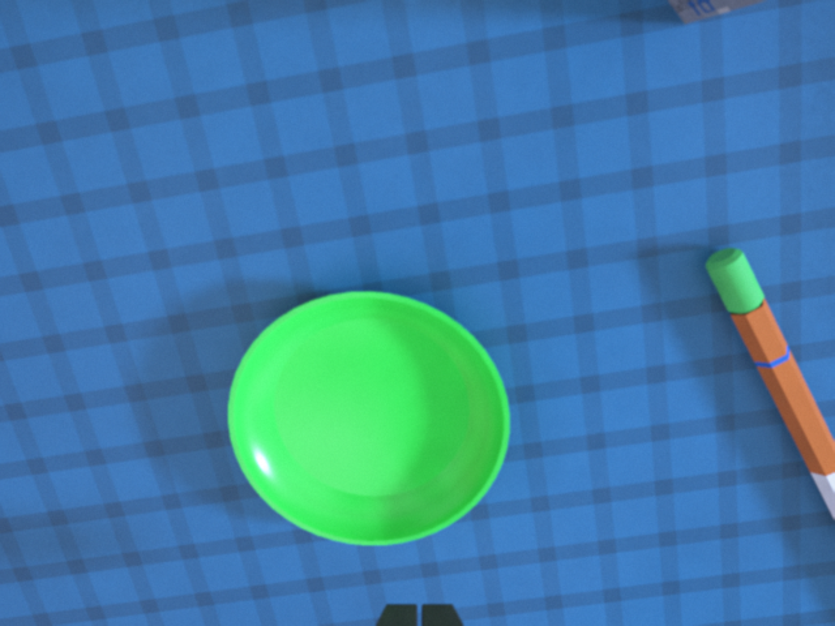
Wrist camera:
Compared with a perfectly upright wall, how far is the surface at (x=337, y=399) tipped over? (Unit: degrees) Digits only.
90
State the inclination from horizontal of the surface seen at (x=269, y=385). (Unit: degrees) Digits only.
33
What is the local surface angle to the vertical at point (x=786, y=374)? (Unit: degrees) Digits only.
89
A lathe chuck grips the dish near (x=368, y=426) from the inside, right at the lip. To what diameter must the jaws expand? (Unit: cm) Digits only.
6
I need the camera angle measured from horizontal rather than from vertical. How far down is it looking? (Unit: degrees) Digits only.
72
